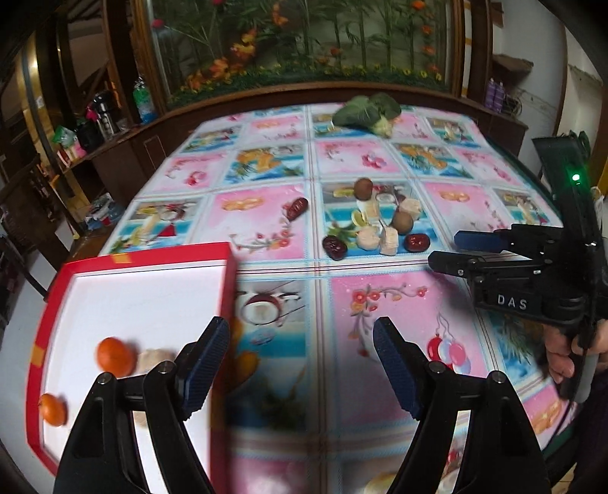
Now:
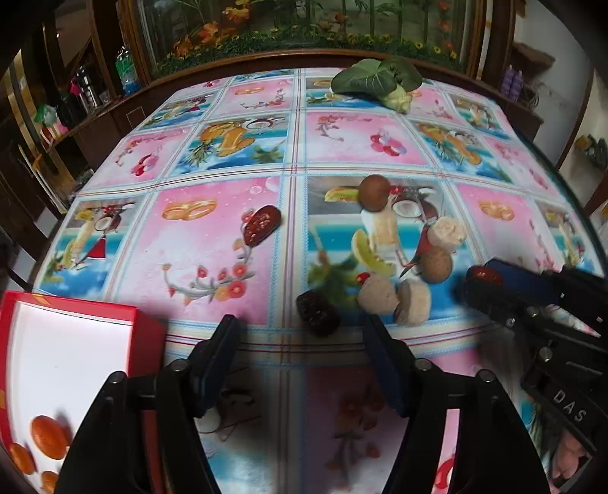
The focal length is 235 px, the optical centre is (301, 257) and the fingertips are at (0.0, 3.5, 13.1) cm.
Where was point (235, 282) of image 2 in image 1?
[282, 239]
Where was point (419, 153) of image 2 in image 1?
[396, 165]
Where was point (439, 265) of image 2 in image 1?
[404, 221]
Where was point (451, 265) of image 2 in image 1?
[412, 223]
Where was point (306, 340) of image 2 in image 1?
[329, 263]
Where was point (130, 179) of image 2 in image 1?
[185, 187]
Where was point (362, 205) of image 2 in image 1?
[356, 197]
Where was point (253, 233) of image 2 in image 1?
[292, 211]
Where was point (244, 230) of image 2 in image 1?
[286, 212]
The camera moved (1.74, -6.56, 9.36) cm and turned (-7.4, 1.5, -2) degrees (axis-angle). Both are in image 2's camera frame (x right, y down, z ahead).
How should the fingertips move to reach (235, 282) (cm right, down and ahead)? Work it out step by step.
Match in image 1: (282, 239)
Lens distortion: small
Without the rotation = (282, 239) rotated by (7.4, -1.5, 2) degrees = (277, 207)
Shift in y = 207 - 282 = -75 px
Pixels from centre = 207 - 257 = -50 px
Depth = (focal length × move down - pixels from centre × move ahead) / shift = (235 × (-6.56) - (-50) × 9.36) / (-75) = (-1541.6 - (-468)) / (-75) = -1073.6 / (-75) = 14.3 cm
Right of the camera ≈ -4.2 cm
Down from the camera ≈ 1.6 cm
From the fingertips = (right, down, depth) - fingertips = (-4.2, 1.6, 14.3) - (0.0, 3.5, 13.1) = (-4.2, -1.9, 1.2) cm
Is that point where the fingertips would close? no
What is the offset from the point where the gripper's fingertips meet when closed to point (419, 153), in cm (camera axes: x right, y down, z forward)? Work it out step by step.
Match in image 1: (396, 165)
Lens distortion: too large to triangulate
Depth by eye ≈ 21.4 cm
Right of the camera ≈ 12.8 cm
Down from the camera ≈ -11.3 cm
From the fingertips = (right, down, depth) - fingertips = (12.8, -11.3, 21.4) - (0.0, 3.5, 13.1) = (12.8, -14.8, 8.3) cm
Is that point where the fingertips would close? no
